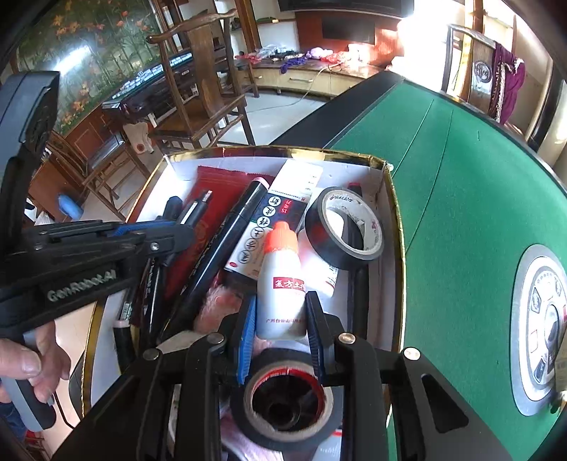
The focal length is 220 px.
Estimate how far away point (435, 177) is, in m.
0.209
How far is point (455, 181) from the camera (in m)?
0.202
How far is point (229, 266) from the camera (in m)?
0.141
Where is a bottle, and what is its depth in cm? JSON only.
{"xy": [280, 312], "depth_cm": 10.4}
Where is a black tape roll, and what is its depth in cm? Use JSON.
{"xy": [325, 242], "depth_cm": 13.2}
